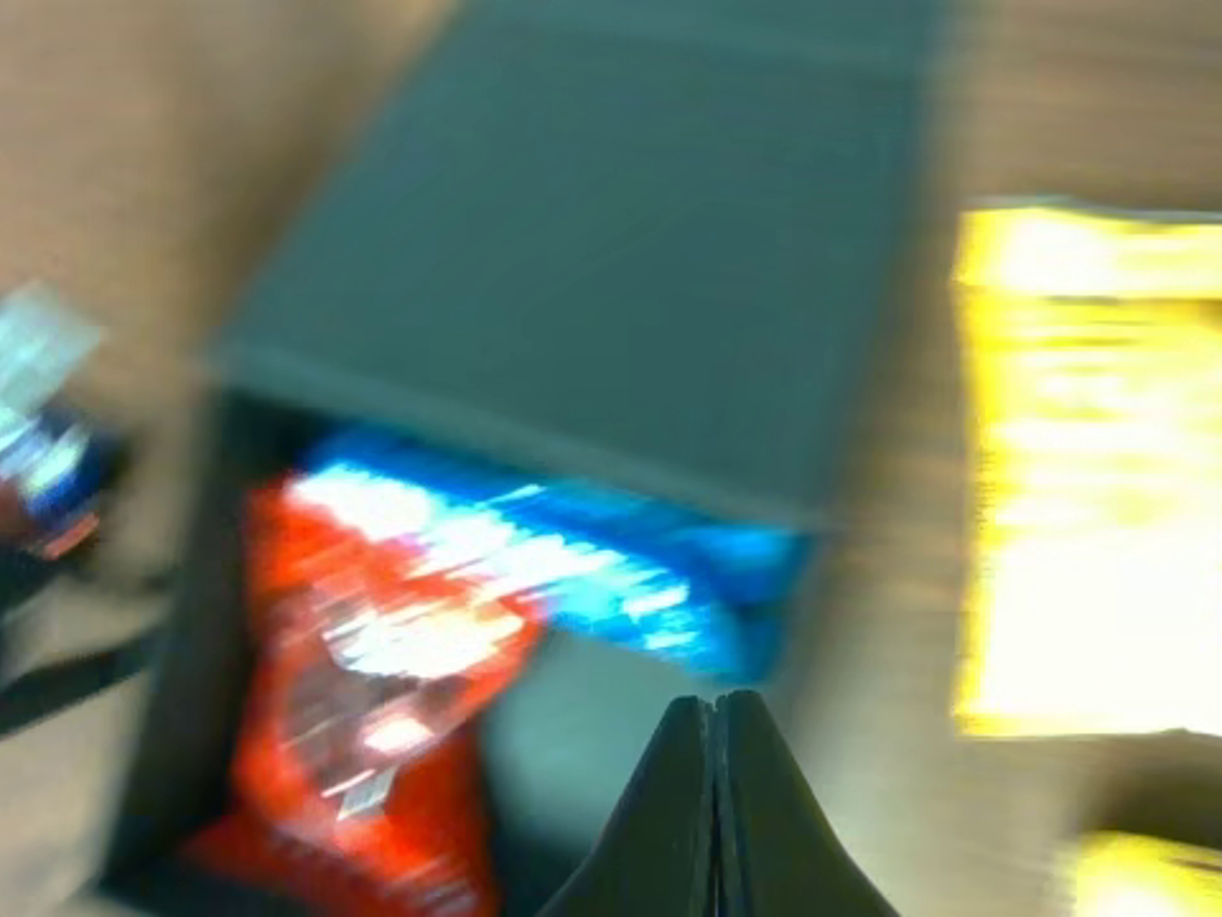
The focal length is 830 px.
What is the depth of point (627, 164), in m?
0.282
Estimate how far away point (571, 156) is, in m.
0.286
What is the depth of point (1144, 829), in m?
0.273
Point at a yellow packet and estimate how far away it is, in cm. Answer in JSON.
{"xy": [1172, 332], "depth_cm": 25.1}
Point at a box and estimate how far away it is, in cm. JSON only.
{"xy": [571, 289], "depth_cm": 26.0}
